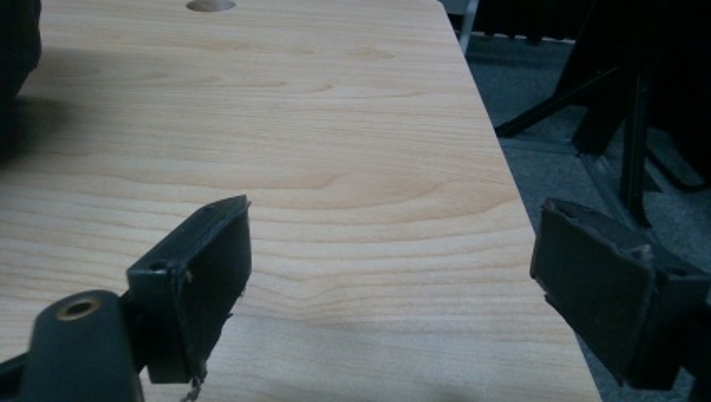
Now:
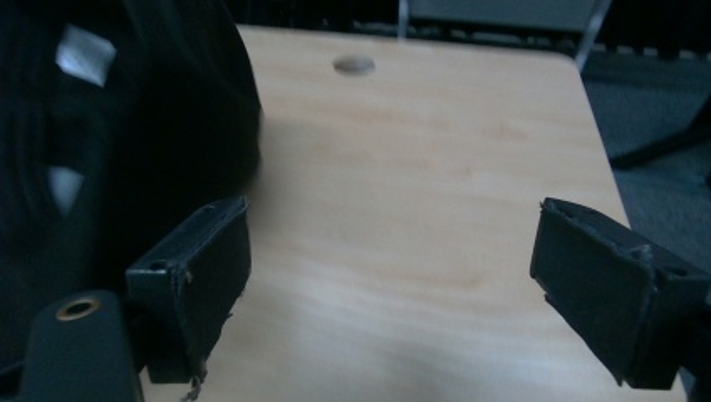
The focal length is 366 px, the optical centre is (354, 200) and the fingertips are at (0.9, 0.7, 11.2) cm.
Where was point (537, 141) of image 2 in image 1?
[404, 61]
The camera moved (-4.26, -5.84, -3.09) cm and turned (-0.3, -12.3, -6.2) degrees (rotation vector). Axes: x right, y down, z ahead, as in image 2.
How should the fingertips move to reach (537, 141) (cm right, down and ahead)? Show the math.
Same point in image 1: (404, 61)
Lens distortion: small
With the camera's turn undone = (404, 61) rotated by (0.3, 12.3, 6.2) degrees = (504, 61)
Disparity in y = 61 − 141 = -80 px
Pixels from centre = 61 − 200 = -139 px
Depth = (focal length × move down − pixels from centre × move ahead) ÷ disparity = (366 × (-5.84) − (-139) × (-3.09)) ÷ (-80) = (-2137.44 − 429.51) ÷ (-80) = -2566.95 ÷ (-80) = 32.1 cm
Right of the camera = (x − centre x) × depth ÷ focal length = (537 − 354) × 32.1 ÷ 366 = 16.1 cm
Down from the camera = (y − centre y) × depth ÷ focal length = (141 − 200) × 32.1 ÷ 366 = -5.2 cm
From the fingertips = (right, down, depth) − fingertips = (16.1, -5.2, 32.1) − (0.9, 0.7, 11.2) = (15.2, -5.9, 20.9) cm
Would closing now pinch that exact spot? no
